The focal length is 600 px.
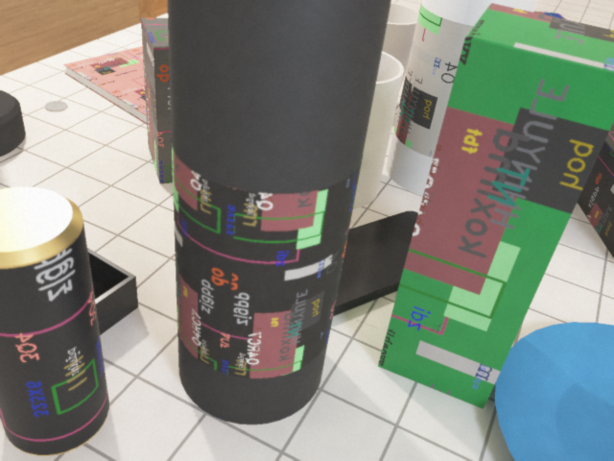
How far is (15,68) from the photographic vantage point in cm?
248.2

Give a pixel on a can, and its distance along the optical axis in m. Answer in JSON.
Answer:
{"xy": [48, 326], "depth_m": 0.256}

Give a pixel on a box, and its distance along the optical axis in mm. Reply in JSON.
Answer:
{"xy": [498, 194], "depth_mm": 286}

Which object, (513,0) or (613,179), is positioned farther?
(613,179)

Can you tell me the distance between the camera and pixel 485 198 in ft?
0.95

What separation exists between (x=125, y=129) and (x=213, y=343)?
0.35 meters

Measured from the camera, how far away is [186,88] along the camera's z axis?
23.3 cm

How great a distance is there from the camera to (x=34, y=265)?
9.26 inches

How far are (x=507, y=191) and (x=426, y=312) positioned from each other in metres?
0.09

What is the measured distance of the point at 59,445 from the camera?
0.992 ft

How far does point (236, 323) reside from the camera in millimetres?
290

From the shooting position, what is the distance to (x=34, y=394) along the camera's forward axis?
0.28 m

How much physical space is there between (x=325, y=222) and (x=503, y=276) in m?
0.10

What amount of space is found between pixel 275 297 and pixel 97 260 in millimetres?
169

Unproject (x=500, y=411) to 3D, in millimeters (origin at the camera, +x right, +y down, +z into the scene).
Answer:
(110, 103, 345)

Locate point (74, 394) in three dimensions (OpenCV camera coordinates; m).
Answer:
(-0.111, 0.078, 0.288)

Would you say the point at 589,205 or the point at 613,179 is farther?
the point at 589,205

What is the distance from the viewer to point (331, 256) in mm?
285

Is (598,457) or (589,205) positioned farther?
(589,205)
